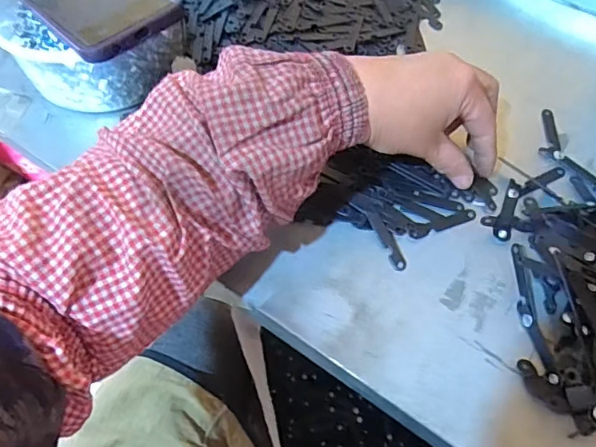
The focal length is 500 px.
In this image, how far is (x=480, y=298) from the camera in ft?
1.070

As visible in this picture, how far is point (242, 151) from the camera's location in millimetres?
260

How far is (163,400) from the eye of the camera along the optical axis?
0.470m

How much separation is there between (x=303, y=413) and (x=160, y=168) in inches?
19.40

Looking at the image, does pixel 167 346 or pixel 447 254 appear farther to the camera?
pixel 167 346

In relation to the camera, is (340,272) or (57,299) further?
(340,272)

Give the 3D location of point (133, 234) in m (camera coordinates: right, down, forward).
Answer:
(-0.081, 0.006, 0.249)

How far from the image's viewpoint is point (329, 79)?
0.284 m

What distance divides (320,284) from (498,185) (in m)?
0.153

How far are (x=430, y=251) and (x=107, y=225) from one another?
20.9cm

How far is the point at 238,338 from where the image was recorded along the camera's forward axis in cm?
51.3

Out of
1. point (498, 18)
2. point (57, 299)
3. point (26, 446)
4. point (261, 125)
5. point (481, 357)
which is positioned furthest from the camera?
point (498, 18)

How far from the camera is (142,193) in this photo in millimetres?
260

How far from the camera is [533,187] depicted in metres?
0.362

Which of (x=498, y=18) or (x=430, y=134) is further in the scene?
(x=498, y=18)

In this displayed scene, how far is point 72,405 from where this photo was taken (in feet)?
0.830

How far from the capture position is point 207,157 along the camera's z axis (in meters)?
0.268

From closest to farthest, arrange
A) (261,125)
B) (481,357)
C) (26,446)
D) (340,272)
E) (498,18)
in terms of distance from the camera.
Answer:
(26,446) < (261,125) < (481,357) < (340,272) < (498,18)

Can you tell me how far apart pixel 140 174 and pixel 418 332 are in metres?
0.192

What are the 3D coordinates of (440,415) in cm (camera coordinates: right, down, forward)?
(8.3, 11.2, 29.1)

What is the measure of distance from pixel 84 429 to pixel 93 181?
0.992ft

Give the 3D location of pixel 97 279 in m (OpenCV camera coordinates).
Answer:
(-0.100, 0.028, 0.252)

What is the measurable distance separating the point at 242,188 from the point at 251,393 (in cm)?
28.8
